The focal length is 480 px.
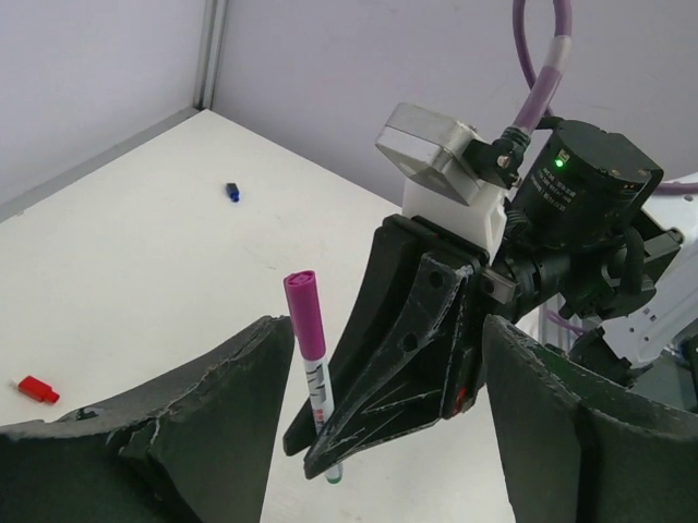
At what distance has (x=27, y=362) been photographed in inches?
18.70

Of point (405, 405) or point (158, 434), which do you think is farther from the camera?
point (405, 405)

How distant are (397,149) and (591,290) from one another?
17.6 centimetres

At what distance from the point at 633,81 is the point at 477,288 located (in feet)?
2.150

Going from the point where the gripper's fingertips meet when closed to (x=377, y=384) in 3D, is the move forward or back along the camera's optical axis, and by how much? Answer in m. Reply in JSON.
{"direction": "forward", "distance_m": 0.071}

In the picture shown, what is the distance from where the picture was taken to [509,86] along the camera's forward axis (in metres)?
0.743

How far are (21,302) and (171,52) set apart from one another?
46.8cm

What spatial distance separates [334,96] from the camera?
2.794 ft

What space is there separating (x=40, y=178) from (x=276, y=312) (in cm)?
35.7

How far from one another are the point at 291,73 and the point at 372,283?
0.717 metres

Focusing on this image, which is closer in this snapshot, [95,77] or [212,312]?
[212,312]

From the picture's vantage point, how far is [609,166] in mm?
225

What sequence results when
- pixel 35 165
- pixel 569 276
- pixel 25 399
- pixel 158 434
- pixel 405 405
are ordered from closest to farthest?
1. pixel 158 434
2. pixel 405 405
3. pixel 569 276
4. pixel 25 399
5. pixel 35 165

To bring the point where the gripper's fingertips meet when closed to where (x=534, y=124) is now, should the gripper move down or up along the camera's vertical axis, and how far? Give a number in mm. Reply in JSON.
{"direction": "up", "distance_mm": 77}

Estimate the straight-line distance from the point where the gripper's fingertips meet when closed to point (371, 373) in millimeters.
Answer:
80

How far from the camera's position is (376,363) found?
0.729ft

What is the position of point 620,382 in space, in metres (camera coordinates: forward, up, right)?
(0.548, -0.149, 0.331)

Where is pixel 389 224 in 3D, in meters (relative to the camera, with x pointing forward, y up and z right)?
(0.238, 0.018, 0.021)

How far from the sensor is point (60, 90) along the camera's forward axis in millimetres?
612

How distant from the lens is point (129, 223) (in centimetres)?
63.9

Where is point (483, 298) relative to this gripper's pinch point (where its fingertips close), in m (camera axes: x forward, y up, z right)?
(0.072, 0.002, 0.053)

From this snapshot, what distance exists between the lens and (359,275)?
70.9 cm

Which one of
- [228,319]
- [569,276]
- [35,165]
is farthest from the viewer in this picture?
[35,165]

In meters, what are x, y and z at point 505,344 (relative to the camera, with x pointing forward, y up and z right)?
(0.117, -0.021, 0.040)

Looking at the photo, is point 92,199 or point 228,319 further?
point 92,199

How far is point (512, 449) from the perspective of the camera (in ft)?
0.360

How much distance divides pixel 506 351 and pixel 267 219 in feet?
2.113
